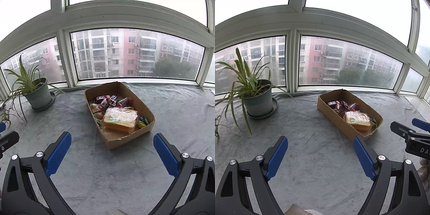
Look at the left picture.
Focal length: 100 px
What depth would a depth sensor at the camera report for the potted spider plant located at (34,92)? No need to be exact. Answer in a sentence.

The range from the camera to the potted spider plant located at (34,92) is 35 cm.

is the shallow cardboard box located at (144,107) behind point (144,36) depth-wise

no

Estimate the camera's range to point (57,78). No need to be exact. Answer in a sentence.

The camera sees point (57,78) at a depth of 55 cm.

Pick the farther one: point (176,74) or the grey cloth located at (193,115). Answer in a sentence.

Looking at point (176,74) and the grey cloth located at (193,115), the one further back is point (176,74).

Quick one: point (80,105) or point (119,188), which is farther out from the camera? Answer in a sentence.

Checking point (119,188) against point (80,105), the farther from the camera turns out to be point (80,105).

Between point (129,184) and point (84,51), what's closest to the camera? Answer in a sentence.

For point (129,184) versus point (84,51), closer to the camera is point (129,184).

